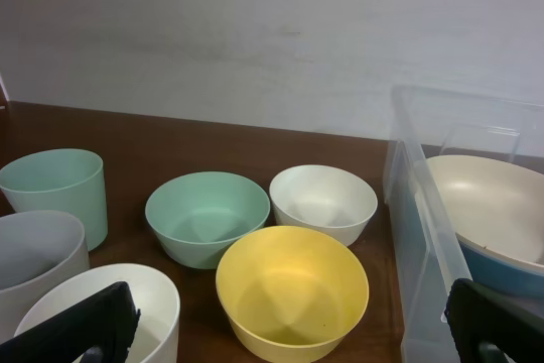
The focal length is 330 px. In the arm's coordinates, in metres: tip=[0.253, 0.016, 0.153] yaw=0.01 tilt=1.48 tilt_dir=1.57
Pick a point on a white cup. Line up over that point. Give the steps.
White cup: at (28, 245)
Spot straight below the gripper: below the image
Offset right in the image ≈ -0.186 m
Offset up in the image ≈ 0.116 m
Image right, in the arm's axes = (cos(yaw), sin(yaw)) = (cos(0.01), sin(0.01)) = (1.000, 0.010)
Image up, in the arm's axes = (-sin(yaw), cos(yaw)) = (-0.010, 1.000)
Move = offset right * image right + offset up * image up = -0.186 * (1.000, 0.010) + 0.116 * (-0.010, 1.000) = (-0.187, 0.114) m
Goal = tip + move = (0.253, 0.016) + (-0.187, 0.114) = (0.066, 0.130) m
Length of the move = sqrt((-0.187)^2 + 0.114^2) = 0.219 m
Lined up to begin with (within 0.02 m)? 0.219 >= 0.02, so no
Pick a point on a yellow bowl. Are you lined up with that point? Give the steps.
Yellow bowl: at (290, 275)
Spot straight below the gripper: below the image
Offset right in the image ≈ 0.012 m
Offset up in the image ≈ 0.153 m
Image right, in the arm's axes = (cos(yaw), sin(yaw)) = (cos(0.01), sin(0.01)) = (1.000, 0.010)
Image up, in the arm's axes = (-sin(yaw), cos(yaw)) = (-0.010, 1.000)
Move = offset right * image right + offset up * image up = 0.012 * (1.000, 0.010) + 0.153 * (-0.010, 1.000) = (0.010, 0.153) m
Goal = tip + move = (0.253, 0.016) + (0.010, 0.153) = (0.263, 0.169) m
Length of the move = sqrt(0.010^2 + 0.153^2) = 0.153 m
Lined up (within 0.02 m)? 0.153 >= 0.02, so no
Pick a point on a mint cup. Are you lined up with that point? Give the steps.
Mint cup: at (50, 180)
Spot straight below the gripper: below the image
Offset right in the image ≈ -0.226 m
Offset up in the image ≈ 0.203 m
Image right, in the arm's axes = (cos(yaw), sin(yaw)) = (cos(0.01), sin(0.01)) = (1.000, 0.010)
Image up, in the arm's axes = (-sin(yaw), cos(yaw)) = (-0.010, 1.000)
Move = offset right * image right + offset up * image up = -0.226 * (1.000, 0.010) + 0.203 * (-0.010, 1.000) = (-0.228, 0.201) m
Goal = tip + move = (0.253, 0.016) + (-0.228, 0.201) = (0.025, 0.217) m
Length of the move = sqrt((-0.228)^2 + 0.201^2) = 0.304 m
Lined up (within 0.02 m)? 0.304 >= 0.02, so no
